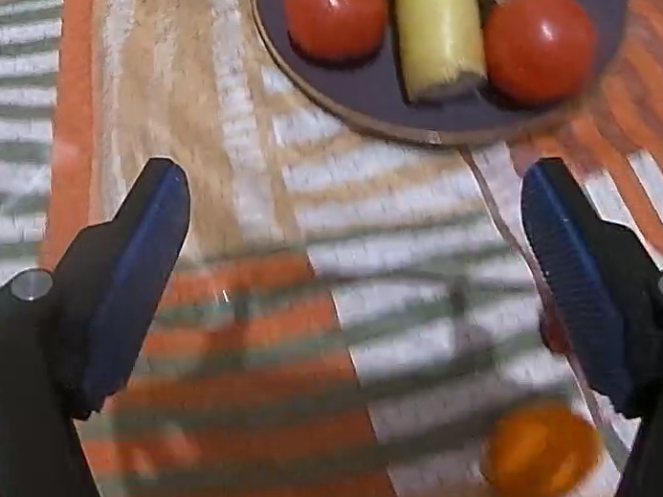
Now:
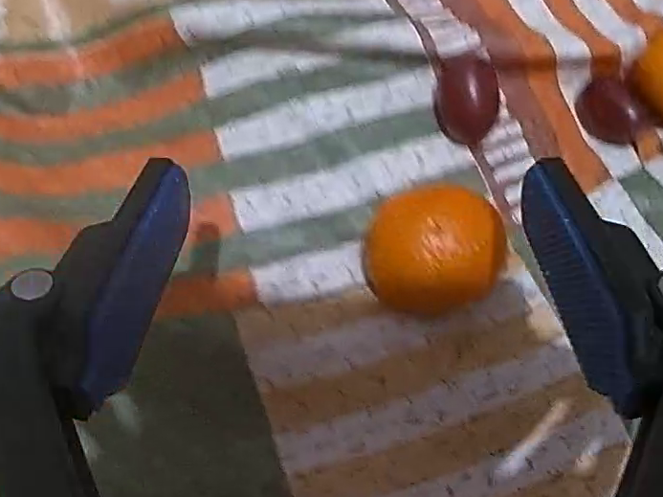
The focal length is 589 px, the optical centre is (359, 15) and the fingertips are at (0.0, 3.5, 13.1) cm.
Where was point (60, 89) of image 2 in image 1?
[195, 306]
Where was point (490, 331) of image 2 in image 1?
out of view
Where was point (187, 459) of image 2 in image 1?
out of view
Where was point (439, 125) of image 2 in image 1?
[543, 342]
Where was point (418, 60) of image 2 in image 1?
[527, 288]
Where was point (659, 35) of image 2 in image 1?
out of view
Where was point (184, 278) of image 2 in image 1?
[334, 480]
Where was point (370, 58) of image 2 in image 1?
[486, 289]
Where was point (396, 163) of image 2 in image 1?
[507, 376]
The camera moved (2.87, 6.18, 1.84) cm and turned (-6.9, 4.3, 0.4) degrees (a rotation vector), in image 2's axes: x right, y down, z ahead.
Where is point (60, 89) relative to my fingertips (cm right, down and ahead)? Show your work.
Match in image 1: (195, 306)
Lens distortion: too large to triangulate
Estimated depth ≈ 18.6 cm
Right of the camera ≈ -10.4 cm
Down from the camera ≈ 2.6 cm
Offset = (right, down, depth) - fingertips = (-10.4, 2.6, 18.6) - (0.0, 3.5, 13.1) = (-10.4, -0.9, 5.5) cm
Between the fingers? no
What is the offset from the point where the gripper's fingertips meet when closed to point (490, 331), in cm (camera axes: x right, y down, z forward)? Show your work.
Match in image 1: out of view, so can't triangulate
Estimated depth ≈ 14.0 cm
Right of the camera ≈ 3.5 cm
Down from the camera ≈ 8.5 cm
Offset = (right, down, depth) - fingertips = (3.5, 8.5, 14.0) - (0.0, 3.5, 13.1) = (3.5, 5.0, 0.9) cm
Between the fingers? no
